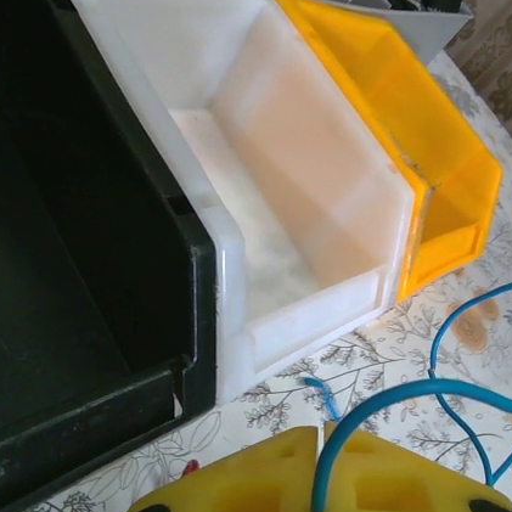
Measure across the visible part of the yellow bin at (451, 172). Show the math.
Physical size ~ 18.2 cm
Edge pixels: (360, 14), (462, 264)
Size in the image = sqrt((462 - 360)**2 + (264 - 14)**2) = 270 px
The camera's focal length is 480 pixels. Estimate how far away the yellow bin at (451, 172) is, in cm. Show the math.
Distance from the camera = focal length * physical size / size in the image = 480 * 18.2 / 270 = 32.4 cm
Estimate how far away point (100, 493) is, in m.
0.165
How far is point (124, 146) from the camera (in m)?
0.151
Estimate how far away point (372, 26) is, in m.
0.325
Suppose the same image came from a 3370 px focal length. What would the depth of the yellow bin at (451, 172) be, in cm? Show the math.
Distance from the camera = focal length * physical size / size in the image = 3370 * 18.2 / 270 = 227.2 cm
